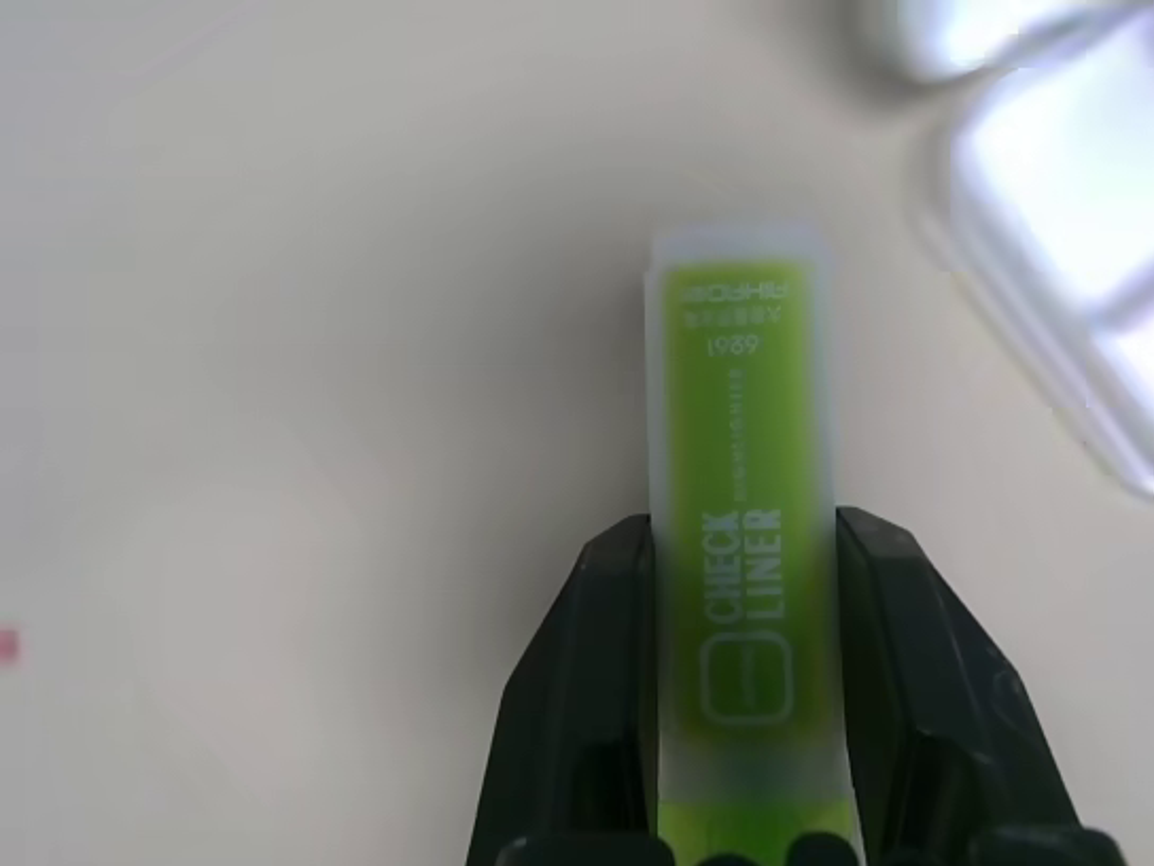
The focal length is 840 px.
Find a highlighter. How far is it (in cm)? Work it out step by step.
Pixel: (735, 468)
Endpoints: (658, 558), (835, 546)
Apparent span = √((835 - 658)² + (558 - 546)²) = 177 px
True span ≈ 2.4 cm
Distance = focal length × true span / apparent span = 840 × 2.4 / 177 = 11.4 cm
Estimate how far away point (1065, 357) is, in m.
0.16
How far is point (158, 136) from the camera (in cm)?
16.4
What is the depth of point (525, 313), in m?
0.16
